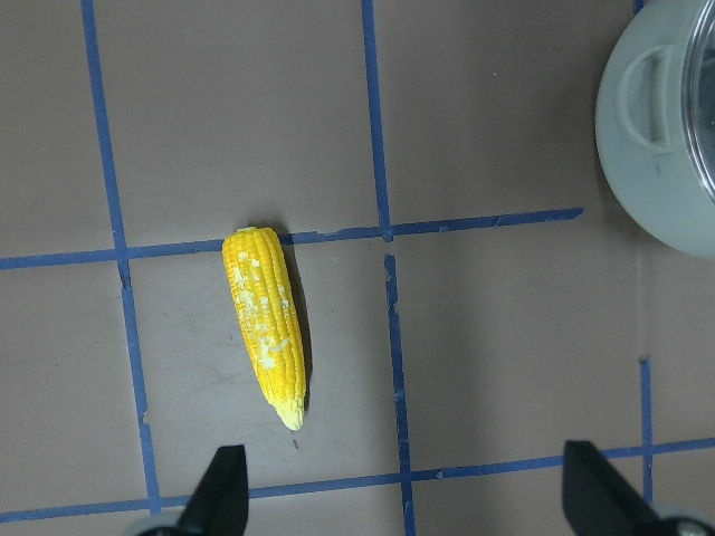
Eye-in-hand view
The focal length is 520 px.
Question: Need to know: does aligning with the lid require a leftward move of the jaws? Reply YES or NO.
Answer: NO

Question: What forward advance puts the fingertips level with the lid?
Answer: 20.3 centimetres

